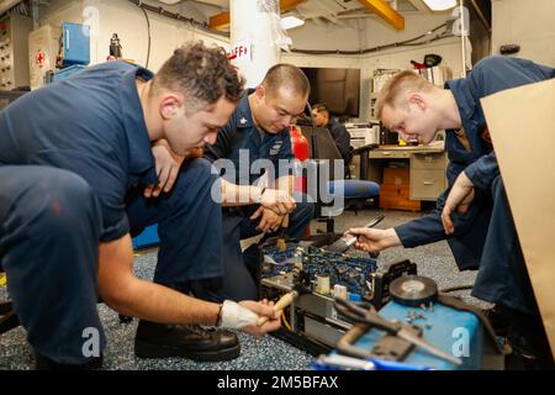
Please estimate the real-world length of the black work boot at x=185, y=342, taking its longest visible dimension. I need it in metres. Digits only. 0.33
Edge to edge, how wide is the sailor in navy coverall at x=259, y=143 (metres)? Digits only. 0.48
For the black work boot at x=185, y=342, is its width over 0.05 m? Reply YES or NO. YES
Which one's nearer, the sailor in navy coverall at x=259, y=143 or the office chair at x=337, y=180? sailor in navy coverall
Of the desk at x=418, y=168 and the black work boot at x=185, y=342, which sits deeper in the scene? desk
